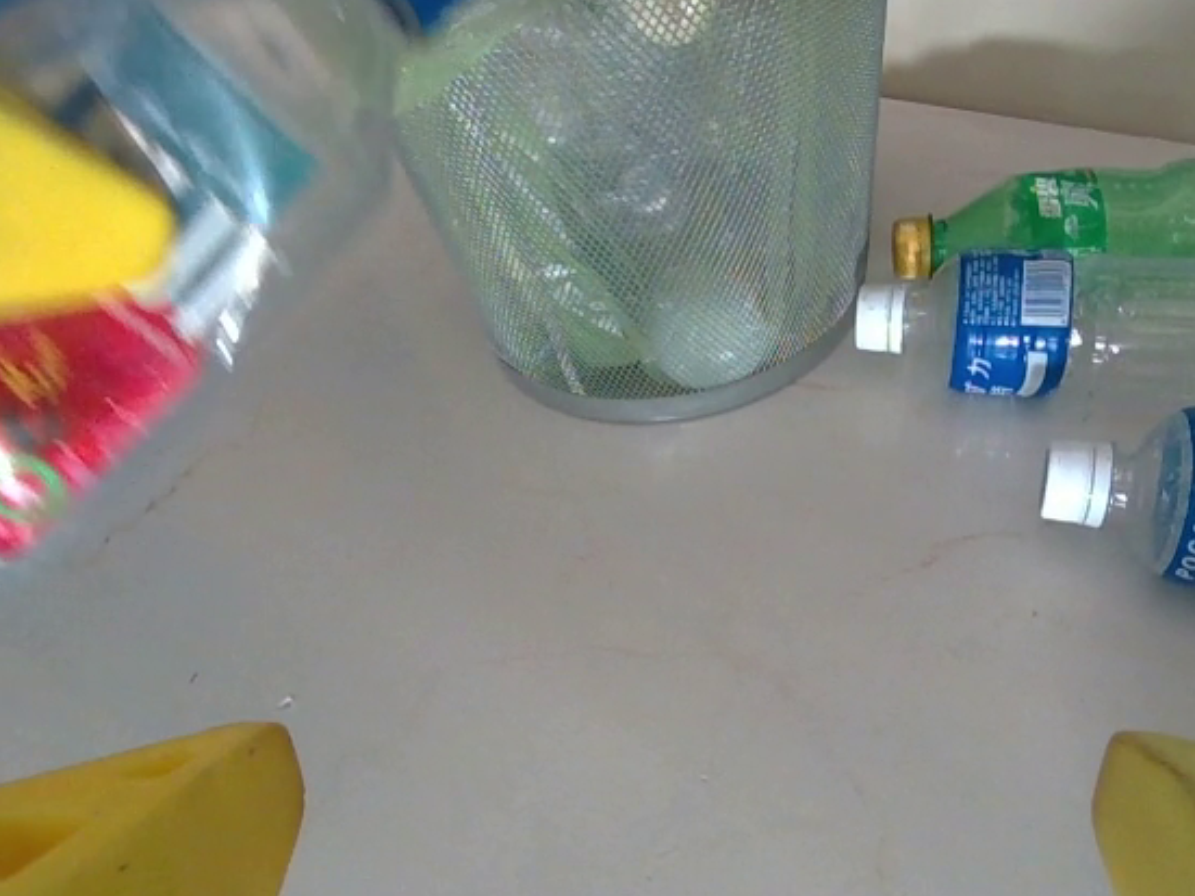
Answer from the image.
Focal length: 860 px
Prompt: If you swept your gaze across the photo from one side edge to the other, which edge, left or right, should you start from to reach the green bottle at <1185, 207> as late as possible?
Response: left

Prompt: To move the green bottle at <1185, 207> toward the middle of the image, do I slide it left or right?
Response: left

